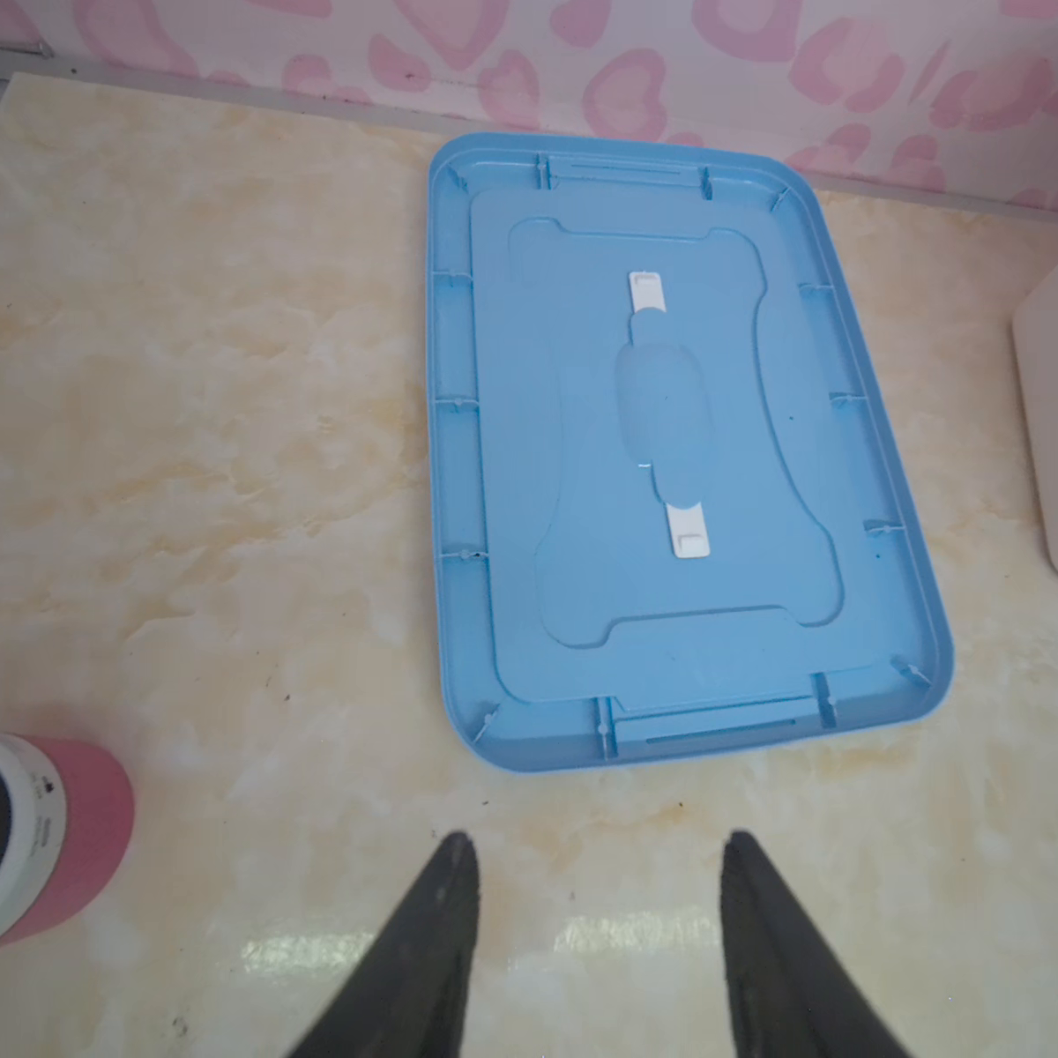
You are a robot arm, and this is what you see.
the blue lid @ (690,597) span across:
252 millimetres
distance camera to the blue lid @ (690,597):
287 millimetres
